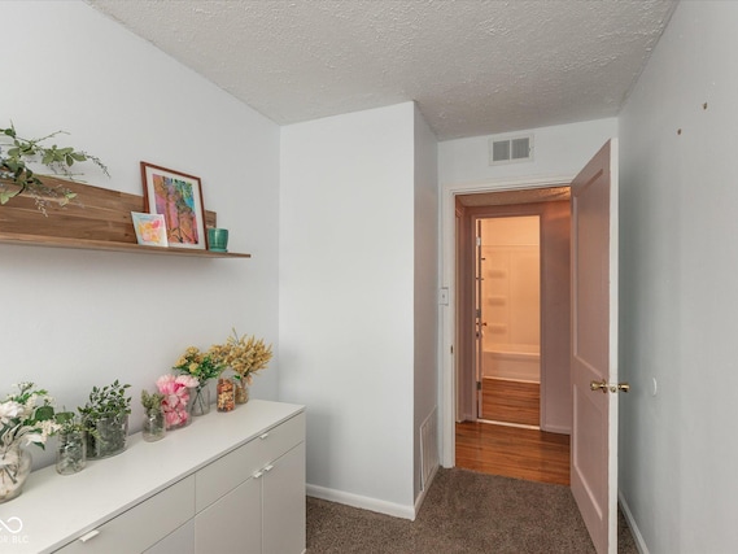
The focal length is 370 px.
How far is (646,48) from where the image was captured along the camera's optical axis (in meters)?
1.70

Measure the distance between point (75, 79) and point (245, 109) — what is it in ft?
3.16

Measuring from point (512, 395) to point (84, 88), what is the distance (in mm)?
4802

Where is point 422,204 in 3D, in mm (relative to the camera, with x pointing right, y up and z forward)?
(351, 471, 2420)

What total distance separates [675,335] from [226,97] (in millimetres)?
2528

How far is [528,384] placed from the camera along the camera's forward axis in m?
5.03

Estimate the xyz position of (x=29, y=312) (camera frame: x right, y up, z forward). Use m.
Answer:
(-1.17, -0.12, 1.33)

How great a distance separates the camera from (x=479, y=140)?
278 cm

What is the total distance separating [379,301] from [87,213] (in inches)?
58.1

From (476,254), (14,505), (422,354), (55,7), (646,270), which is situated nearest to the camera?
(14,505)

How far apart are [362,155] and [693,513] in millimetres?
2293

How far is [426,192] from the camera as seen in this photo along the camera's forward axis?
2.52m

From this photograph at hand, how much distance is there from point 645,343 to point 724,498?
2.83ft

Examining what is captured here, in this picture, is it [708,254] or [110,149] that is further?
[110,149]

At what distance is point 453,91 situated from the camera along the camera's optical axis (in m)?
2.13

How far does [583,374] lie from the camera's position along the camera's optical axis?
7.20 ft

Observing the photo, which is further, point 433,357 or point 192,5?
point 433,357

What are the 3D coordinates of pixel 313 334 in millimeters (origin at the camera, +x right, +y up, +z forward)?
(-366, -382, 2510)

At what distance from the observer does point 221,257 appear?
2003 mm

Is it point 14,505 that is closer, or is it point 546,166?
point 14,505

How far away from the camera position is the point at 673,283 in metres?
1.51

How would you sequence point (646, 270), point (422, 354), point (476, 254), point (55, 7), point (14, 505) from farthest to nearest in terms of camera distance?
point (476, 254) → point (422, 354) → point (646, 270) → point (55, 7) → point (14, 505)

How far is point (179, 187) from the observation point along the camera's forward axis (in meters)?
1.86
